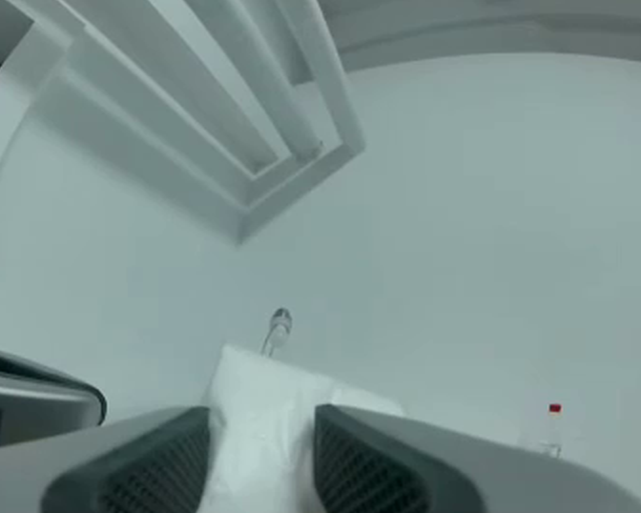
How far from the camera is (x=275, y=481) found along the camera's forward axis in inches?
3.91

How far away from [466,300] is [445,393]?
29.1 centimetres

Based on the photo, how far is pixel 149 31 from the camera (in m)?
0.68

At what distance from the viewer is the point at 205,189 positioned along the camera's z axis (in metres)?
1.05

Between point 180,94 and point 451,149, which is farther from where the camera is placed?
point 451,149

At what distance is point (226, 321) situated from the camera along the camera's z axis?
1138 millimetres

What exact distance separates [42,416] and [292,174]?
4.190 ft

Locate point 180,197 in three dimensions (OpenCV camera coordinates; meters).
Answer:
(-0.490, -0.216, 0.929)

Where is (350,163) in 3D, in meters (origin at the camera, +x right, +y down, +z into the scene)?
(0.131, -0.389, 1.198)

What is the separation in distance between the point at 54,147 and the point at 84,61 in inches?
11.69

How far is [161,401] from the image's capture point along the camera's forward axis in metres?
0.80

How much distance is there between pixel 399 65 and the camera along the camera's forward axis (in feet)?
4.25

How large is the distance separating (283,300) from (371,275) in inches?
13.40

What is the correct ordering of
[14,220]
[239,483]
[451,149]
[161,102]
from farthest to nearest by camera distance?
1. [451,149]
2. [161,102]
3. [14,220]
4. [239,483]

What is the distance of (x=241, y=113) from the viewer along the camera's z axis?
1.07m

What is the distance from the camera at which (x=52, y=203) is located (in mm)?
513

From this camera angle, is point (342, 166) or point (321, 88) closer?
point (321, 88)

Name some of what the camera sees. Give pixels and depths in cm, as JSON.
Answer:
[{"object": "tissue pack", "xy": [260, 483], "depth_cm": 9.7}]
